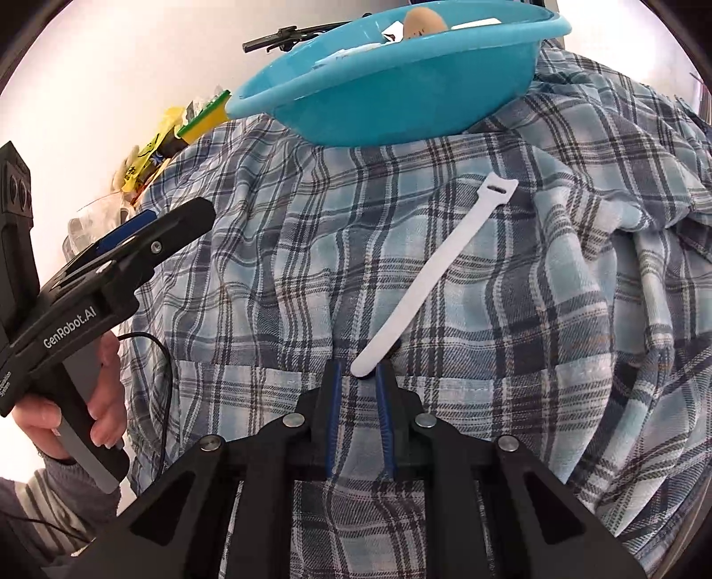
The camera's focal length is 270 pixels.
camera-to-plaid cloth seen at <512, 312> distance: 0.112 m
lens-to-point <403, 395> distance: 0.097 m
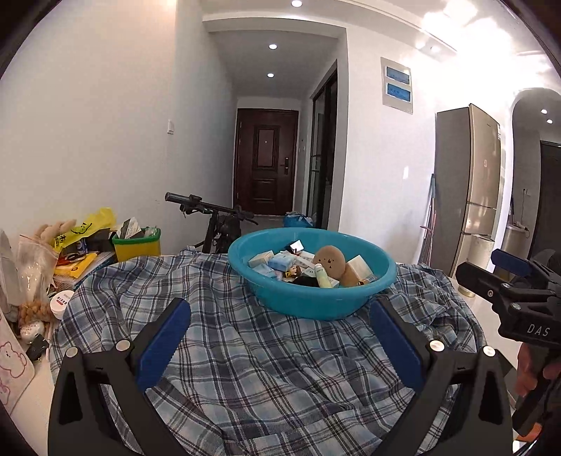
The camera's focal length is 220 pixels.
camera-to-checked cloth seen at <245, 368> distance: 0.236 m
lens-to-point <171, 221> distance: 1.399 m
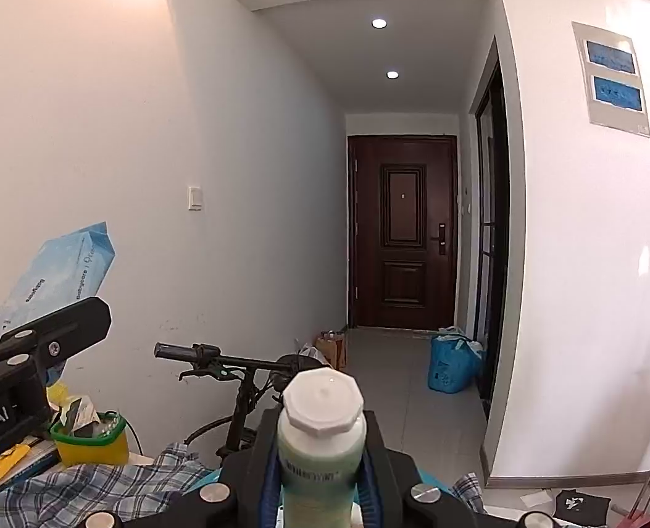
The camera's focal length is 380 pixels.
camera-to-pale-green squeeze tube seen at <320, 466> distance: 0.081 m
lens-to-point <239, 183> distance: 1.784 m
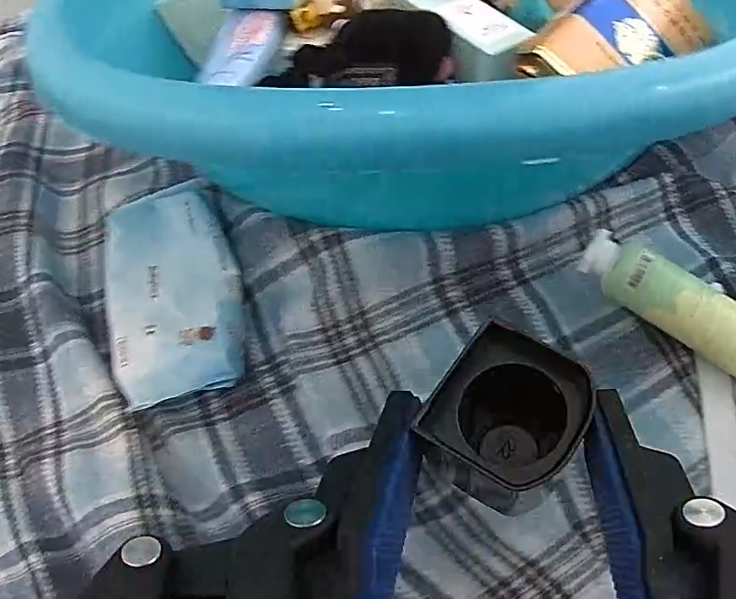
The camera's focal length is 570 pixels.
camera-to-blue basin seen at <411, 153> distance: 0.111 m
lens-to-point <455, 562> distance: 0.144 m
